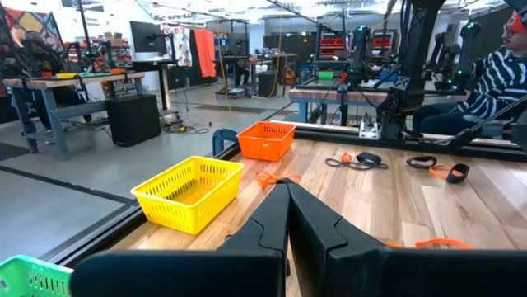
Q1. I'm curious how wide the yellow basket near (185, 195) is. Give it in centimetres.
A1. 16.2cm

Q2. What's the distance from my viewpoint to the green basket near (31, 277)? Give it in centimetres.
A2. 25.3cm

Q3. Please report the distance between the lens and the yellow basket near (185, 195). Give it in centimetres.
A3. 47.3cm

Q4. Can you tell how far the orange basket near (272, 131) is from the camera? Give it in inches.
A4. 30.4in

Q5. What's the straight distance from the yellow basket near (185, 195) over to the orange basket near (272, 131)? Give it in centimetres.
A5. 36.6cm

